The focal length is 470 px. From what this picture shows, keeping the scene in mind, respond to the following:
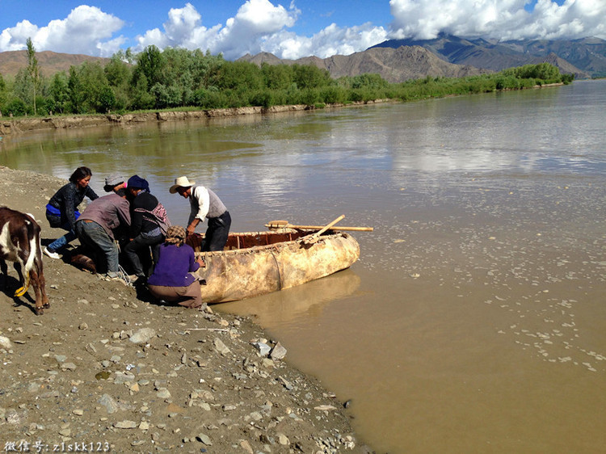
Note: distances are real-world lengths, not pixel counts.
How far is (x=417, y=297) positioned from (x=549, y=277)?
2109mm

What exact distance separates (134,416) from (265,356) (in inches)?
73.5

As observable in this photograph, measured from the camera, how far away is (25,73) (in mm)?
67188

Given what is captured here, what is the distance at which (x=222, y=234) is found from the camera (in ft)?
23.2

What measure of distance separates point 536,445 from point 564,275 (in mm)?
3773

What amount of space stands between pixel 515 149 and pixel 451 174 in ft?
19.3

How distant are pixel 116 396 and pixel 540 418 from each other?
366cm

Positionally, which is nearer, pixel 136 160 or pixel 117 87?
pixel 136 160

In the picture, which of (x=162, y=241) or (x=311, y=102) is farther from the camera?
(x=311, y=102)

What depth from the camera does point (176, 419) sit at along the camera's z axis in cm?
354

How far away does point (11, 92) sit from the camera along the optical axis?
6888 cm

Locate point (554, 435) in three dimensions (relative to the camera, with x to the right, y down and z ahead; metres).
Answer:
(2.15, 1.79, 3.98)

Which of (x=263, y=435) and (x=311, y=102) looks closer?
(x=263, y=435)

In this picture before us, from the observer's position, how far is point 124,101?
2729 inches

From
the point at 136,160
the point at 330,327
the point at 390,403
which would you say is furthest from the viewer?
the point at 136,160

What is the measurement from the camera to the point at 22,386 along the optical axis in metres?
3.54

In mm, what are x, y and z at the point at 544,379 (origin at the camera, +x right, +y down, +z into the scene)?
(2422, 1530, 4676)

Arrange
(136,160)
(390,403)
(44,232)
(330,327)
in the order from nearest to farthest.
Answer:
(390,403) < (330,327) < (44,232) < (136,160)

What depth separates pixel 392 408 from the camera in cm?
437

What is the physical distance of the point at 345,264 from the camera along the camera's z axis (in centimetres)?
742

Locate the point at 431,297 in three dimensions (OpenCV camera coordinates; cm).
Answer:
(180, 99, 650)

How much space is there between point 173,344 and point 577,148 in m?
18.6

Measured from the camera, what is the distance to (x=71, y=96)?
2498 inches
